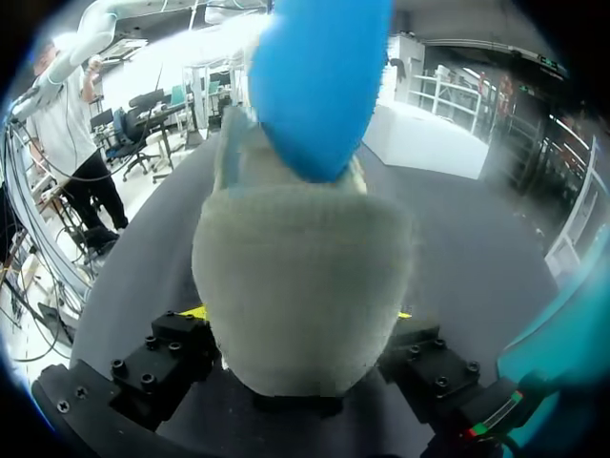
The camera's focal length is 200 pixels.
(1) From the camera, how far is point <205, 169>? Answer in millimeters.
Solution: 305 mm
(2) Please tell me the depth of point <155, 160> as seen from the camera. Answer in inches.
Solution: 90.1 in
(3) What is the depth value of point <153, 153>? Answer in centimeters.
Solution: 236.7 cm
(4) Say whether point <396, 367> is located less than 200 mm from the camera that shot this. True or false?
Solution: true
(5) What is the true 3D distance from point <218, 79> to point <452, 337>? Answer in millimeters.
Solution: 4355 mm
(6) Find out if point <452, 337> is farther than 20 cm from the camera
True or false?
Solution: false
